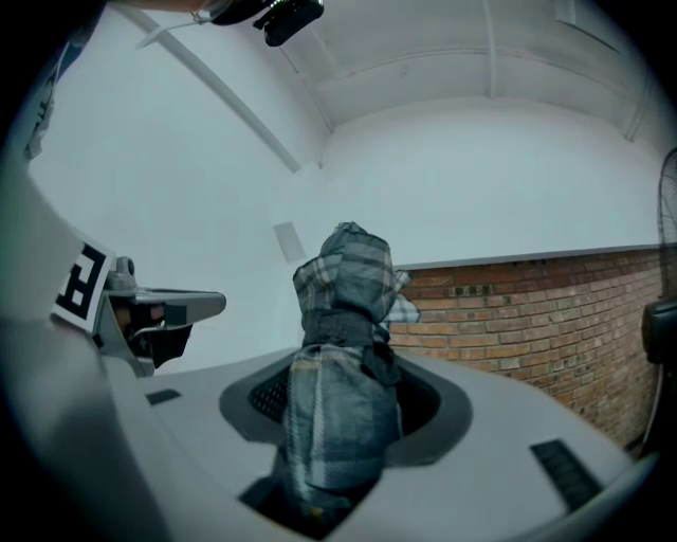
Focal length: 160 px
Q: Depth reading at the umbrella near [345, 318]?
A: 8.8 cm
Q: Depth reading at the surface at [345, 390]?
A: 6.4 cm
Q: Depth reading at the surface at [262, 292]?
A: 75.9 cm
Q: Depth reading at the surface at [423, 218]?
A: 70.3 cm
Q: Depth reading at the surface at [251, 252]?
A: 71.6 cm
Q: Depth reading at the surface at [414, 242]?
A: 68.8 cm
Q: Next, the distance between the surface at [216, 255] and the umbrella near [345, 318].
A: 72.2 cm
